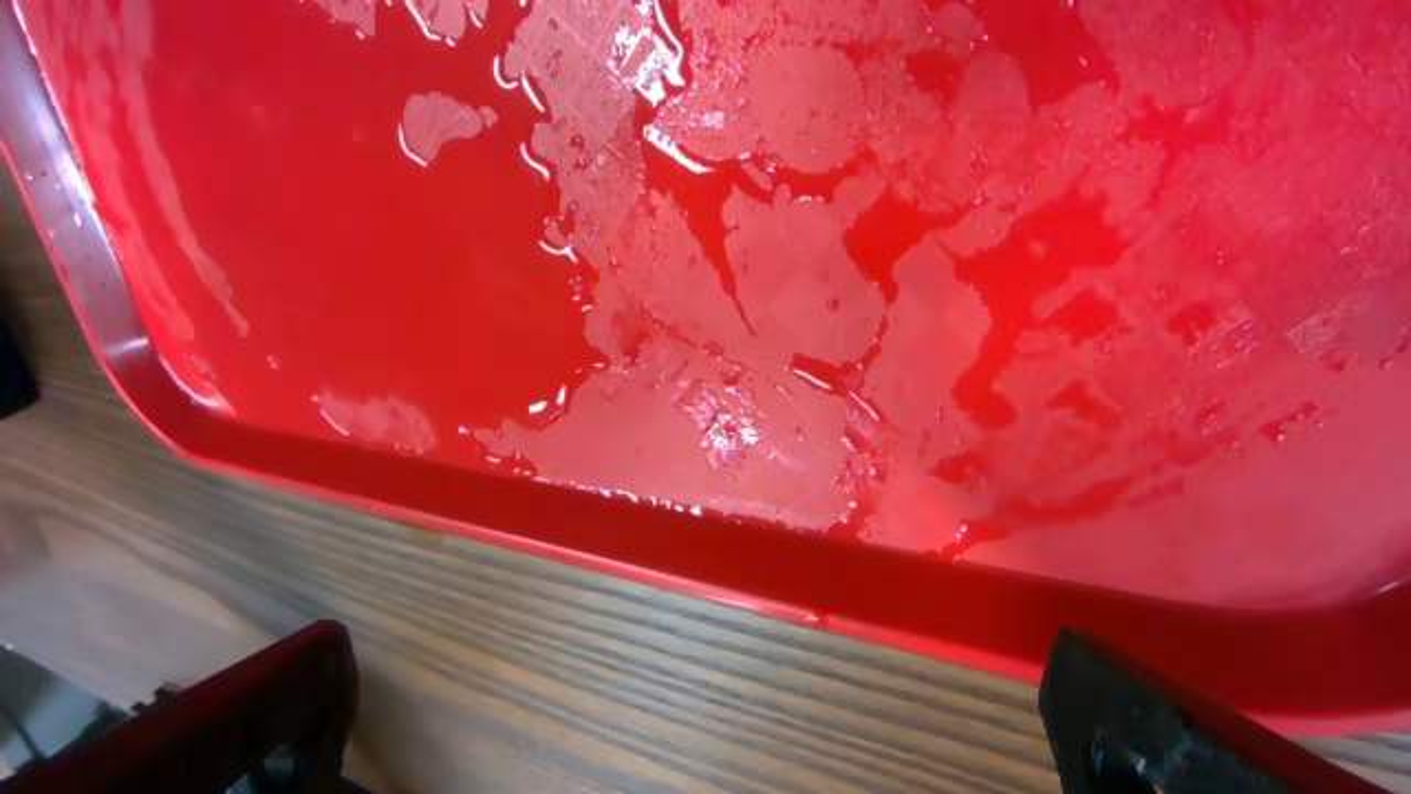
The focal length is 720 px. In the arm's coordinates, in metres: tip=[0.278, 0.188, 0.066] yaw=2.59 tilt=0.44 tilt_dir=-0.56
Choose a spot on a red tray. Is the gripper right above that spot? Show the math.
Red tray: at (849, 316)
Spot straight below the gripper: (848, 427)
Gap right in the picture ~ -0.003 m
Gap up in the picture ~ 0.025 m
Picture right, in the arm's axes = (cos(yaw), sin(yaw)) = (cos(2.59), sin(2.59)) = (-0.852, 0.524)
Picture up, in the arm's axes = (-sin(yaw), cos(yaw)) = (-0.524, -0.852)
Move = gap right * picture right + gap up * picture up = -0.003 * (-0.852, 0.524) + 0.025 * (-0.524, -0.852) = (-0.011, -0.023) m
New position = tip + move = (0.278, 0.188) + (-0.011, -0.023) = (0.267, 0.165) m
Distance to move = sqrt((-0.011)**2 + (-0.023)**2) = 0.025 m
Lined up (within 0.02 m)? 0.025 >= 0.02, so no
